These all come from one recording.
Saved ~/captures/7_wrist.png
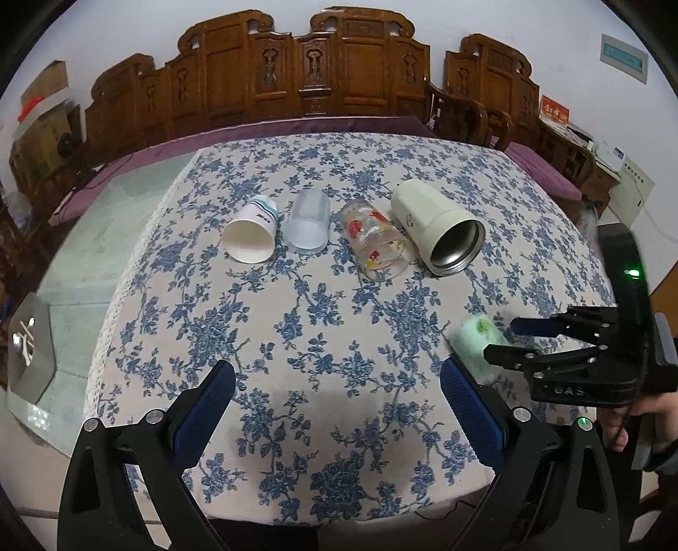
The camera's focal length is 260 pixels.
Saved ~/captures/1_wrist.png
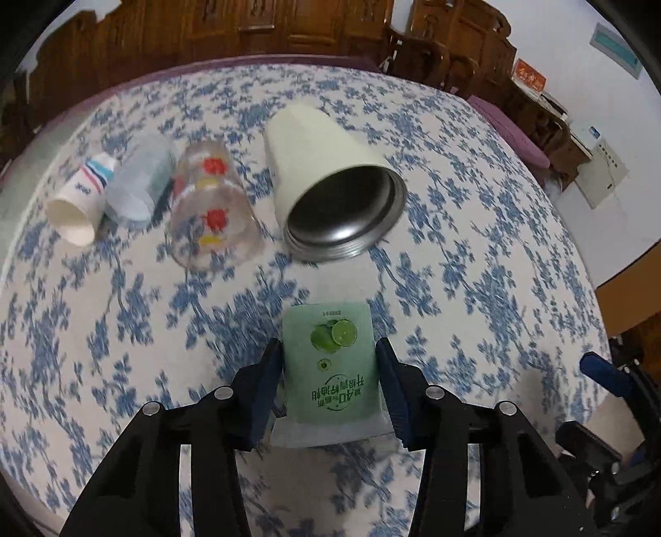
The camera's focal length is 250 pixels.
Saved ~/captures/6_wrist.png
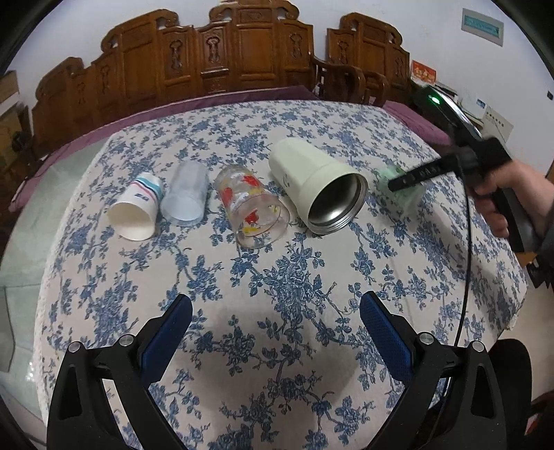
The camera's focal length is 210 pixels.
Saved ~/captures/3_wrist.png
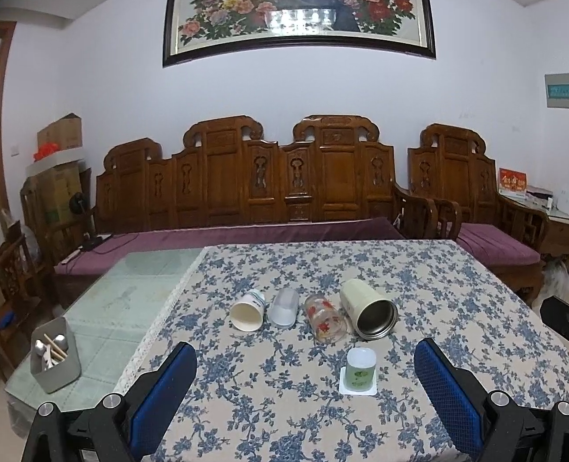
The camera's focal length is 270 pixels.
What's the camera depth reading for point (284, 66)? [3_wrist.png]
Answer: approximately 150.5cm
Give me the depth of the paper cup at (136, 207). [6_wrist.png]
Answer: approximately 22.1cm
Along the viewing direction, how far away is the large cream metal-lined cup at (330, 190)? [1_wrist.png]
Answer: approximately 19.2cm
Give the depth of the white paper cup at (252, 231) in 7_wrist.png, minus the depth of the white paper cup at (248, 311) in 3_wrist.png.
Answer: -23.0cm
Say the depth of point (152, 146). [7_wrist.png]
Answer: approximately 102.7cm
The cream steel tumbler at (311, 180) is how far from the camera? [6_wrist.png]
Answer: approximately 22.4cm
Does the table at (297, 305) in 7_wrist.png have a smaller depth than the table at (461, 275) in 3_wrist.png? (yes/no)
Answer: yes
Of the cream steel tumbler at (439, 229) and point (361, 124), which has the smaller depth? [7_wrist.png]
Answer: the cream steel tumbler at (439, 229)
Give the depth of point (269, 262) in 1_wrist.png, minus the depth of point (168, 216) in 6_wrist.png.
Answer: -6.8cm
